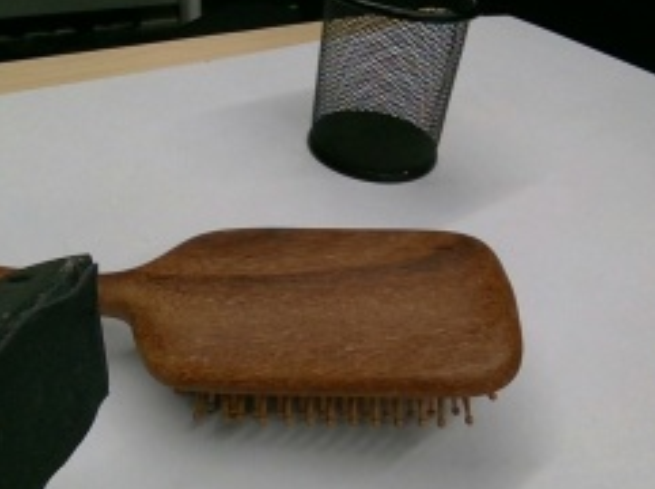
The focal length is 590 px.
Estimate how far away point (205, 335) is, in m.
0.191
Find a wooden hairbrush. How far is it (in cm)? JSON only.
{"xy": [316, 324], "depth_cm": 20.0}
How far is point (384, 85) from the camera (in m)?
0.312
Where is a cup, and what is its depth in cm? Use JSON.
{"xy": [398, 12], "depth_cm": 28.3}
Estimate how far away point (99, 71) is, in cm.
46.0
